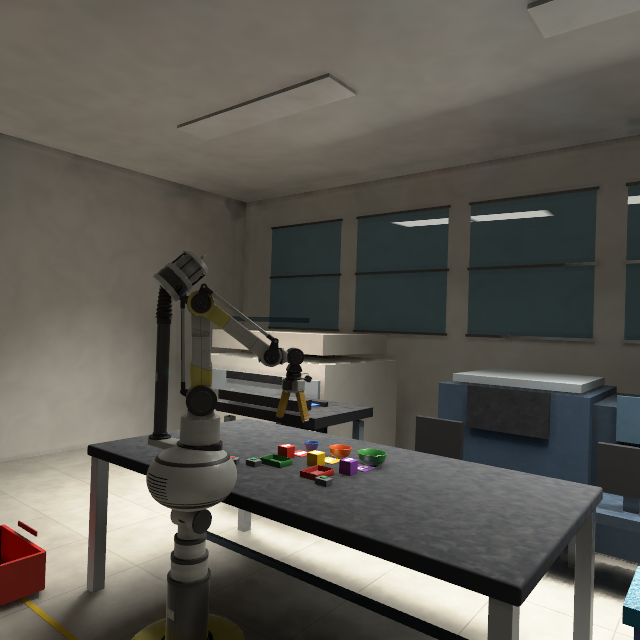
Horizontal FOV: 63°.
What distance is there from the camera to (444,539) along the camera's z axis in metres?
1.740

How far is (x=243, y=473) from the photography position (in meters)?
2.427

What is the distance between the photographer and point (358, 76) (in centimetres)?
381.3

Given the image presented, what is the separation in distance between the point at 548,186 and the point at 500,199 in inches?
18.95

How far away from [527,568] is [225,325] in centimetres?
131.4

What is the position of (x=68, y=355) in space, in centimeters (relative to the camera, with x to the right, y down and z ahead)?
(-283.1, 40.0, 582.0)

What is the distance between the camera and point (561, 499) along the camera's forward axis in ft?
7.213

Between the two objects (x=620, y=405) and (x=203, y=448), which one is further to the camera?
(x=620, y=405)

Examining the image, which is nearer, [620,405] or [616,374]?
[620,405]

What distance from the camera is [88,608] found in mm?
2682

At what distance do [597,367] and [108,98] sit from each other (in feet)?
16.409

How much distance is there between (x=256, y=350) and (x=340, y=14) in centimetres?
221.0

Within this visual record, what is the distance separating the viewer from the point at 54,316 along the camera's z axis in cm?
569.0

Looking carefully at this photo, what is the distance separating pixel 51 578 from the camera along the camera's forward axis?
2977mm

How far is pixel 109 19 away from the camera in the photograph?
3189mm

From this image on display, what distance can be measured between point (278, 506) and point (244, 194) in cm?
605.4

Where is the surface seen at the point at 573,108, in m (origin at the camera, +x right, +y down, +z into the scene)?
(2.077, -1.733, 4.237)

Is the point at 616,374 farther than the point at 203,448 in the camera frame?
Yes

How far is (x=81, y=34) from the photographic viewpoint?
11.052 ft

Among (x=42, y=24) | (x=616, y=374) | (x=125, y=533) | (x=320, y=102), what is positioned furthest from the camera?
(x=616, y=374)

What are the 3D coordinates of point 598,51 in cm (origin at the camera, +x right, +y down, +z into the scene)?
(181.6, -175.1, 337.1)

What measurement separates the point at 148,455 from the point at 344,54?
9.328 feet

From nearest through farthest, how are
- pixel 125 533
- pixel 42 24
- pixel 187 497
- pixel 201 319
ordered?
pixel 187 497, pixel 201 319, pixel 42 24, pixel 125 533
